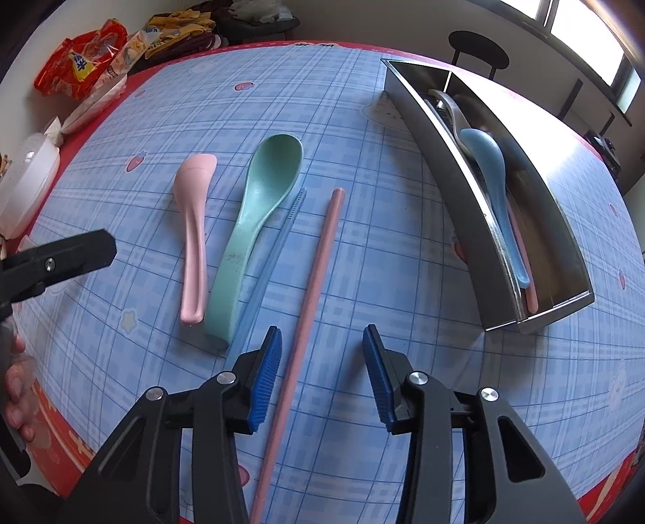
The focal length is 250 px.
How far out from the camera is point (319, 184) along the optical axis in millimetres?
168

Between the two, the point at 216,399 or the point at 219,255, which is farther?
the point at 219,255

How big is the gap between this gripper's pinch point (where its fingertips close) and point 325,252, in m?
0.048

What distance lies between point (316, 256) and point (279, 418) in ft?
0.306

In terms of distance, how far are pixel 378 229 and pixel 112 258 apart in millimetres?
154

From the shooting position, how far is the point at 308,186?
16.8cm

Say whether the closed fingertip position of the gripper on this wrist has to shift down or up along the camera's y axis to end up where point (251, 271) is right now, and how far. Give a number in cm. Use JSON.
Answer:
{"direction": "up", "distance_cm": 3.4}

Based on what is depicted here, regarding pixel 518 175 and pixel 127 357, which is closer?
pixel 127 357

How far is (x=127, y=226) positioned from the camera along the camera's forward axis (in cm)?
16.1

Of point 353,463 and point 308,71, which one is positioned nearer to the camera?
point 353,463

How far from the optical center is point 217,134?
19.8 cm

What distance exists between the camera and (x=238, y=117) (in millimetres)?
208

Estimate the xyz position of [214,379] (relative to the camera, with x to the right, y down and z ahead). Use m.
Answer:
(-0.036, 0.038, 0.073)

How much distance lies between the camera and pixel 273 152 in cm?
15.8

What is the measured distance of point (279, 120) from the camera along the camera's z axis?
0.660 feet

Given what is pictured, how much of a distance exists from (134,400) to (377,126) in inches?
11.39

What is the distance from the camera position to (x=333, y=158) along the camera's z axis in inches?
7.03

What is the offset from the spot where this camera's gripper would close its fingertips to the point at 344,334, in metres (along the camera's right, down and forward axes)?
(0.012, -0.001, 0.000)

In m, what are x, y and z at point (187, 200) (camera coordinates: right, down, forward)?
(-0.093, -0.047, 0.150)

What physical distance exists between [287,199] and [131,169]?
0.189 metres

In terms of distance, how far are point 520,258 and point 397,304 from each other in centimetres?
10.1

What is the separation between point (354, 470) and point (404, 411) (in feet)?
0.232

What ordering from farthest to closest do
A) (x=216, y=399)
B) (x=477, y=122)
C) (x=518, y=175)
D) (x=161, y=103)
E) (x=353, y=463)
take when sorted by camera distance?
(x=161, y=103)
(x=477, y=122)
(x=518, y=175)
(x=353, y=463)
(x=216, y=399)

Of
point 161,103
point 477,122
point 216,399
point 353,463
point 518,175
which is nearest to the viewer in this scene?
point 216,399

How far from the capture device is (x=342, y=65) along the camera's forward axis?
0.843 feet

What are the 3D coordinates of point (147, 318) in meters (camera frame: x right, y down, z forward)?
(-0.115, 0.033, 0.133)

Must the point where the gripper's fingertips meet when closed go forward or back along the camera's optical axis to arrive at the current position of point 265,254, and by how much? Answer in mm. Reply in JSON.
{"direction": "forward", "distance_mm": 19}
